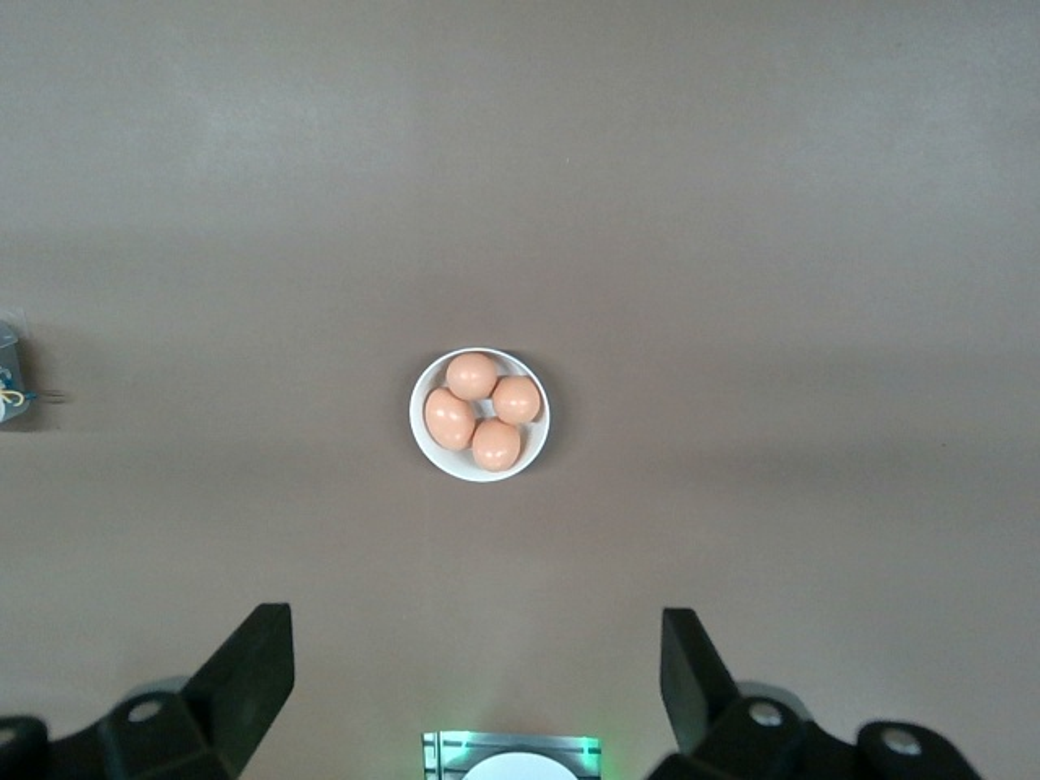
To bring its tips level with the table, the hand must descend 41.0cm.
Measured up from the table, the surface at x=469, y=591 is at 0.0cm.
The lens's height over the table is 55.0cm.
